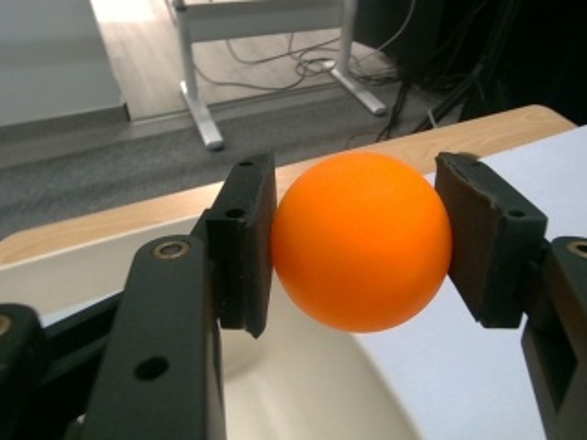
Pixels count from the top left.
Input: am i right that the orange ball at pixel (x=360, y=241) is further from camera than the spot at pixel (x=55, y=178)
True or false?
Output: false
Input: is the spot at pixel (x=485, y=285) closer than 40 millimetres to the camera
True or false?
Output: false
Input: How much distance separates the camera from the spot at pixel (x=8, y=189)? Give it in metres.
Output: 1.424 metres
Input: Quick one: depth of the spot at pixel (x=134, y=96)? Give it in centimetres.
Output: 188.5 centimetres
